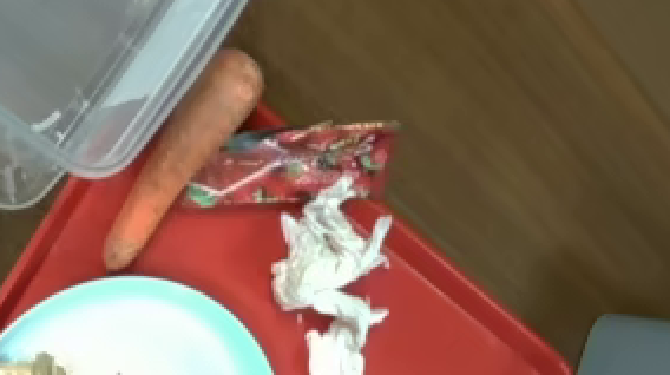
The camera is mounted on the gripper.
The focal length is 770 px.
The depth of the point at (616, 281) exceeds that of the point at (343, 199) by 18.1 cm.
The point at (1, 178) is at a depth of 35.9 cm.
Between the point at (1, 178) and the point at (41, 10), the distance is 9.0 cm.
Seen from the camera, of the point at (41, 10) and the point at (435, 38) the further one is the point at (435, 38).
When the point at (329, 130) and the point at (388, 12) are compared by camera distance, the farther is the point at (388, 12).
Taking depth into account, the point at (616, 281) and the point at (329, 130) are 32.7 cm apart.
Taking depth into account, the point at (343, 199) and the point at (435, 38) are 15.2 cm apart.
